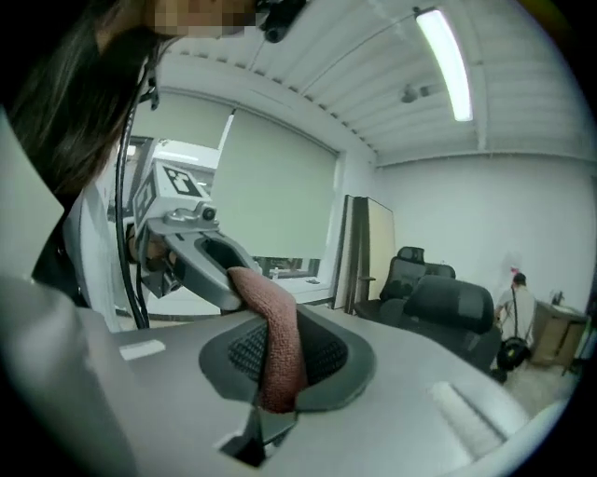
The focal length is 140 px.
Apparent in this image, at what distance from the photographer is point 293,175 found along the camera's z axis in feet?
6.236

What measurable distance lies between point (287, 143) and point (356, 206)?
4.640 ft

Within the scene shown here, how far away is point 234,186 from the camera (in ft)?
5.033

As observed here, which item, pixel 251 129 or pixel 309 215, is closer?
pixel 251 129

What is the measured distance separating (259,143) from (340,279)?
7.388ft

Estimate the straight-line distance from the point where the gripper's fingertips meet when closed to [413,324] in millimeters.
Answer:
612

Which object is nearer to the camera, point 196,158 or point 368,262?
point 196,158

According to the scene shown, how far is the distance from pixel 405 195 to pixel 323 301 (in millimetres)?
2430

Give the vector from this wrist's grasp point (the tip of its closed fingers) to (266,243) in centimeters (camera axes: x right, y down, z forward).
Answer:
(-35.9, 5.4, 170.1)

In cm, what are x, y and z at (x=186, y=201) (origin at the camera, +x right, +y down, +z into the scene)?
(-13.5, -4.2, 14.8)

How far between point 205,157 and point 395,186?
124.44 inches

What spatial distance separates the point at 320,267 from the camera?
2.385 meters

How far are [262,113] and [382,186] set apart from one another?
8.440ft

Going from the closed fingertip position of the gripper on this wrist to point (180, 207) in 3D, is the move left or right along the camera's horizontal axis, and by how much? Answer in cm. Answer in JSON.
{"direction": "left", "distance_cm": 13.2}

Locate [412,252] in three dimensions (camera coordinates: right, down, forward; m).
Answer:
(1.374, 0.194, 1.355)

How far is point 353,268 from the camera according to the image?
2.044 metres

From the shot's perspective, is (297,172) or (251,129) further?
(297,172)

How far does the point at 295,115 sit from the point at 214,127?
1064 millimetres

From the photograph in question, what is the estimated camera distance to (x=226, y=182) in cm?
148.1

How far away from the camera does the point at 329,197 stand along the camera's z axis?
228.5cm

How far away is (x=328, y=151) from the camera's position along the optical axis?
2.188 metres

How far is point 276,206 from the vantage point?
1.827 m

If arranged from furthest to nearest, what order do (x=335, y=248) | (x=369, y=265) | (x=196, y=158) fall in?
(x=335, y=248)
(x=369, y=265)
(x=196, y=158)

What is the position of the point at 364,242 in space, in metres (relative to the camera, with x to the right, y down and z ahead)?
(1.021, 0.107, 1.941)

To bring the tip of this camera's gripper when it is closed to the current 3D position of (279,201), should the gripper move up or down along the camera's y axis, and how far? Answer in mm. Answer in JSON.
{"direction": "up", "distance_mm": 502}

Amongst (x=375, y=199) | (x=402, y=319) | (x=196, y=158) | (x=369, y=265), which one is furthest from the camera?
(x=375, y=199)

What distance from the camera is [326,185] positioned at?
223.2 cm
